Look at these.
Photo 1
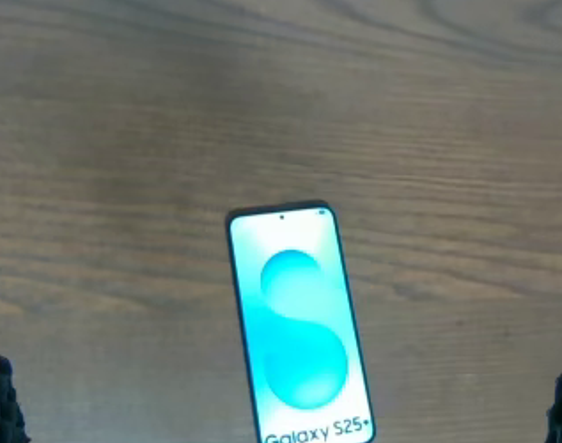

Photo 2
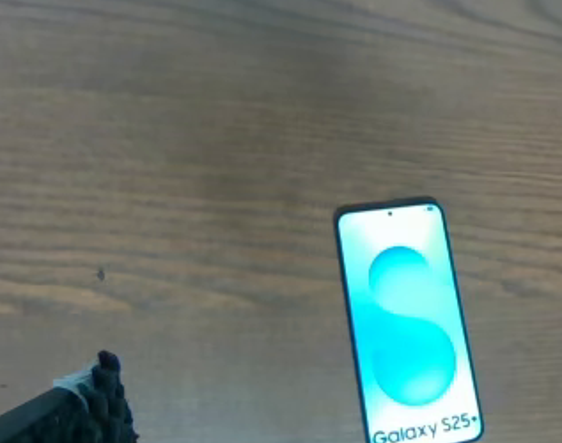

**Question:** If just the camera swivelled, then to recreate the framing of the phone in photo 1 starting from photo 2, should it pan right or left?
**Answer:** right

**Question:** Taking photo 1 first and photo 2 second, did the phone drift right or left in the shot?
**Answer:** right

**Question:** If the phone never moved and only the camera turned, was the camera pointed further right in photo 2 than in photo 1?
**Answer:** no

